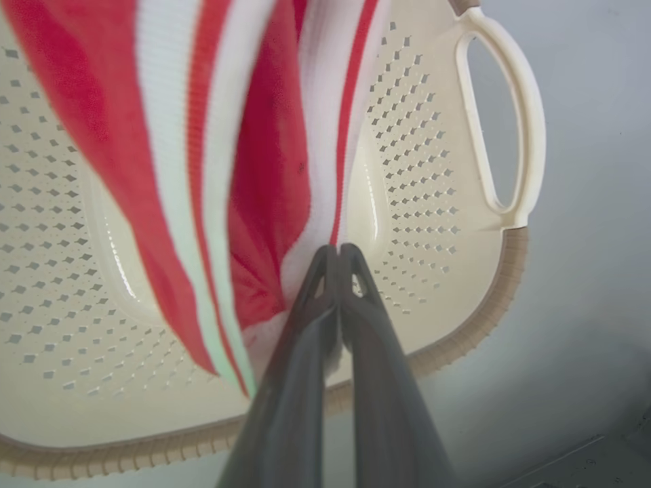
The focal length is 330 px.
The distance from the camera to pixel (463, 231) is 22.8 cm.
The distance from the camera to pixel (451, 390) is 34.2 cm.
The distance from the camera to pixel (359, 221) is 31.0 cm.
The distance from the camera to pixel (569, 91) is 33.3 cm.
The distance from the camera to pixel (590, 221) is 34.4 cm.
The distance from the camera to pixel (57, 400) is 16.9 cm.
